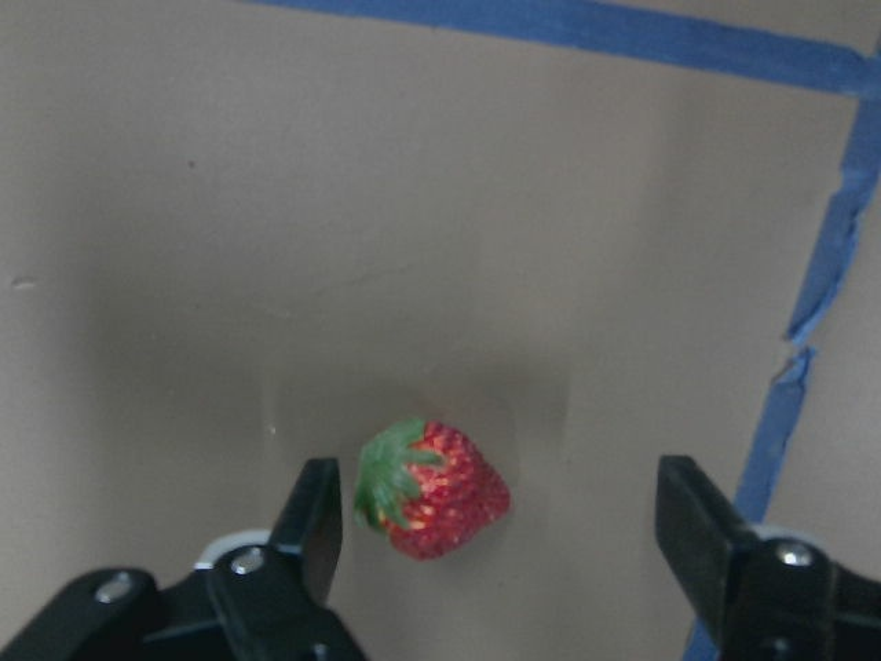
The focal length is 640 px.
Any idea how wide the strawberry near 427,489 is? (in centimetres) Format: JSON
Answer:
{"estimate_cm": 3.0}
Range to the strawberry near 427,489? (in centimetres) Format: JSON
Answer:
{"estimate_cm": 14.2}
